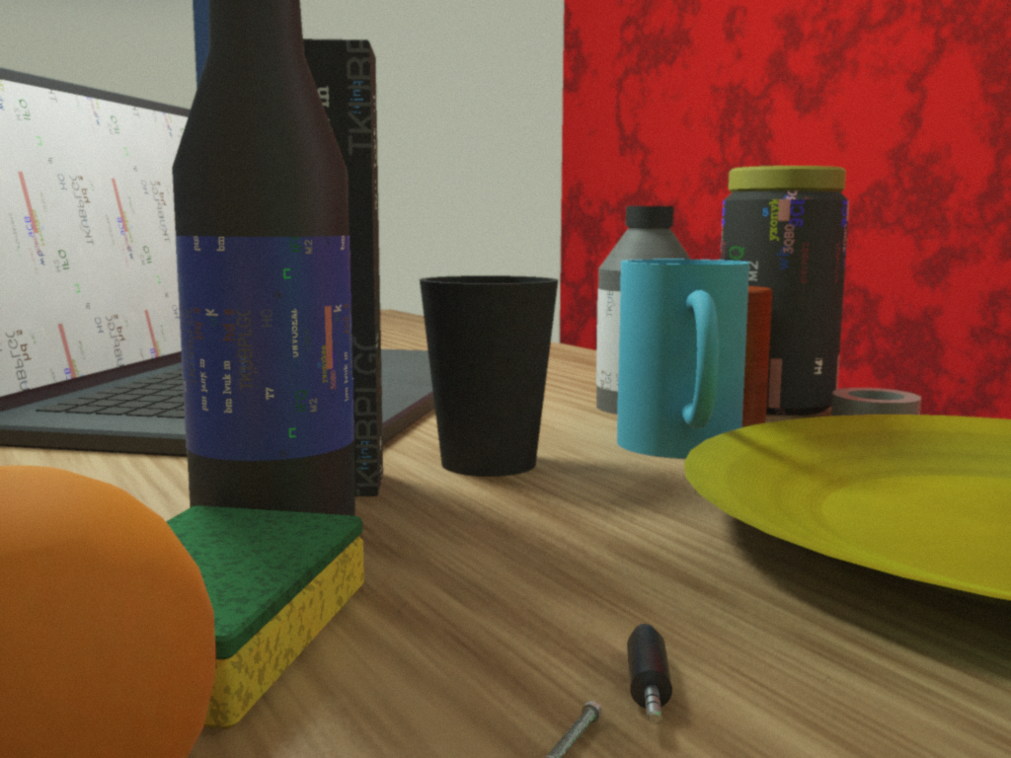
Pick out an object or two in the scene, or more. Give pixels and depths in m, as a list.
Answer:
- laptop [106,276]: 0.653 m
- bolt [577,729]: 0.221 m

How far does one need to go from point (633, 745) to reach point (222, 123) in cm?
22.5

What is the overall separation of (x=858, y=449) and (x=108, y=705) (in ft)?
1.269

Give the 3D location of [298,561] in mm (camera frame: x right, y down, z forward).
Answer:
(-59, 52, 271)

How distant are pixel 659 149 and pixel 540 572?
986mm

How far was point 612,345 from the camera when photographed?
59.4 cm

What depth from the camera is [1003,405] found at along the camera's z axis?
0.849 m

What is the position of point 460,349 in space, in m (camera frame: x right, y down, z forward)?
(-0.021, -0.013, 0.437)

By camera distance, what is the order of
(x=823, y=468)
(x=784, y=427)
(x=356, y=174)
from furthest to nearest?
(x=784, y=427) > (x=823, y=468) > (x=356, y=174)

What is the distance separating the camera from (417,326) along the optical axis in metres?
1.091

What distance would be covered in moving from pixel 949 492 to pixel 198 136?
33.8 centimetres

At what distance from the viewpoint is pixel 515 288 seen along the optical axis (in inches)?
16.90

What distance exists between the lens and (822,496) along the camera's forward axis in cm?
40.5

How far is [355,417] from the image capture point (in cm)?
41.1

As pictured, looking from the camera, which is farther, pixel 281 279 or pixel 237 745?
pixel 281 279

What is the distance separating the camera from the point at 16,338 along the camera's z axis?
56.0 cm

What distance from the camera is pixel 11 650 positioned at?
146 mm

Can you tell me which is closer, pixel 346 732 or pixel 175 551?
pixel 175 551
